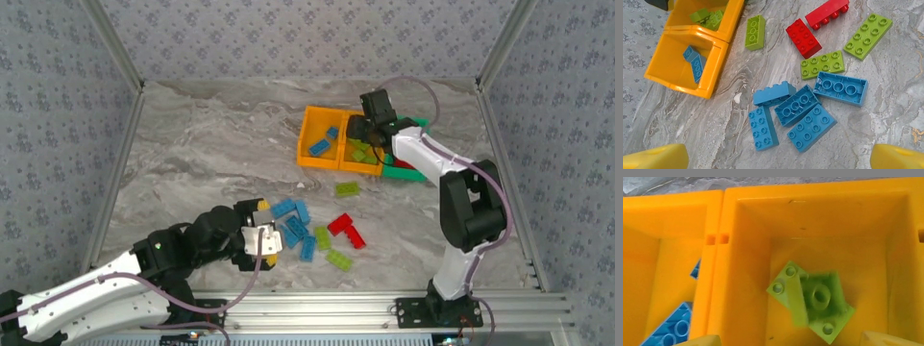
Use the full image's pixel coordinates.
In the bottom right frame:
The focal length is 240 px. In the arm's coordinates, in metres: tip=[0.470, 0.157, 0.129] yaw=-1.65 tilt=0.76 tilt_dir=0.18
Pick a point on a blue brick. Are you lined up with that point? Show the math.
Blue brick: pixel (665, 334)
Where the gripper would land if it went straight down: (817, 335)
Error right in the image ≈ -0.126 m
Error up in the image ≈ 0.001 m
Image right, in the arm's axes = (cos(yaw), sin(yaw)) = (cos(-1.65), sin(-1.65)) = (-0.079, -0.997)
Image up, in the arm's axes = (-sin(yaw), cos(yaw)) = (0.997, -0.079)
Move = error right × image right + error up × image up = -0.126 × (-0.079, -0.997) + 0.001 × (0.997, -0.079) = (0.011, 0.126) m
New position = tip + move = (0.470, 0.157) + (0.011, 0.126) = (0.481, 0.283) m
Distance to move = √(0.011² + 0.126²) = 0.126 m
Lined up (within 0.02 m)? 0.126 ≥ 0.02, so no
